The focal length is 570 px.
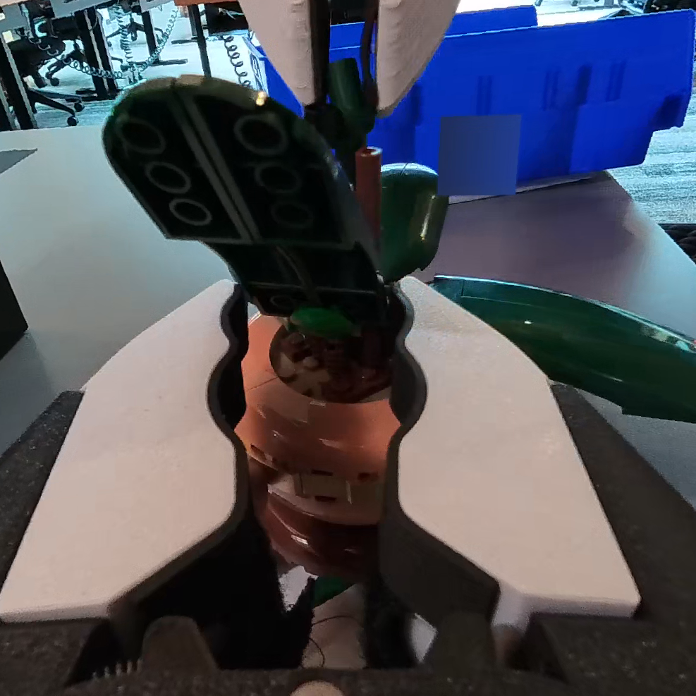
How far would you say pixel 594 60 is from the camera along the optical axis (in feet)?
1.207

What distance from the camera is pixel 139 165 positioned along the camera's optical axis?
0.261 ft

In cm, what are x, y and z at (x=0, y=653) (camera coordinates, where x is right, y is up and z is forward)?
(-3.6, -3.1, 5.8)

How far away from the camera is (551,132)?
39.7 centimetres

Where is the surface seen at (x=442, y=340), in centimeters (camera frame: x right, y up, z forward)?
(1.7, 0.2, 10.5)

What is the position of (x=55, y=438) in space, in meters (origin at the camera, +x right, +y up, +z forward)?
(-0.044, -0.013, 0.083)

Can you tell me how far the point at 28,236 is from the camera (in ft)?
1.393

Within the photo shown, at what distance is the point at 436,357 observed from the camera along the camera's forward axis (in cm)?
10.1

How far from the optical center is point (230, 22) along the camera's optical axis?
174.1cm

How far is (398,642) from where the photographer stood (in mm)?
168

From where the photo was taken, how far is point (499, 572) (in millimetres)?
67

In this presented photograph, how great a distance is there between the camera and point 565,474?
0.261ft
